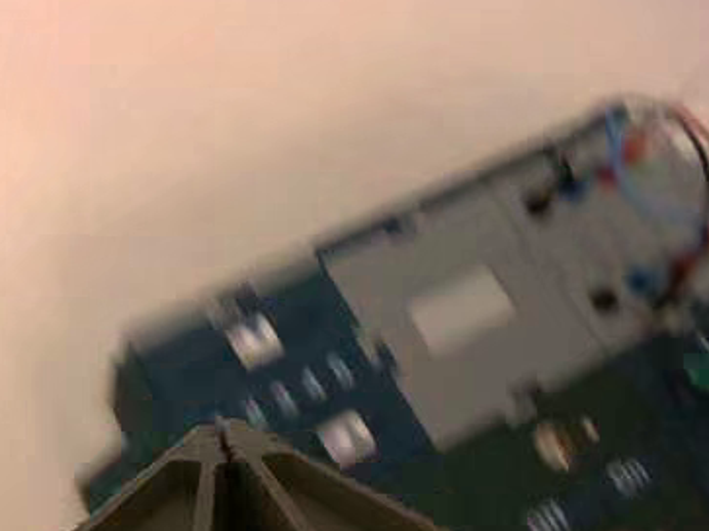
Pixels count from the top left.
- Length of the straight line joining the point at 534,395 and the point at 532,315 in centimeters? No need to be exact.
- 4 cm
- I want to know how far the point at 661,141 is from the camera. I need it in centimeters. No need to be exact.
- 49 cm
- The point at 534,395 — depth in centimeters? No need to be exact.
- 41 cm
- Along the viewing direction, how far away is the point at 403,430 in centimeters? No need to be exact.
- 38 cm
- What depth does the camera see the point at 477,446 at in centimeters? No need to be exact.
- 39 cm
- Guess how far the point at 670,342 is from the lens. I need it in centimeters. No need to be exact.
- 44 cm
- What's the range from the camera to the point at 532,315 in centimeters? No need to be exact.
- 42 cm
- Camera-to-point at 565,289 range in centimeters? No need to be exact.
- 44 cm
